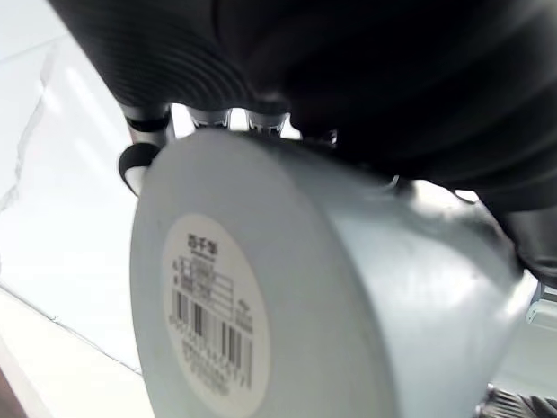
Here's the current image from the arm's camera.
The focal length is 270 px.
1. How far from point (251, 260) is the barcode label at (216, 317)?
24mm
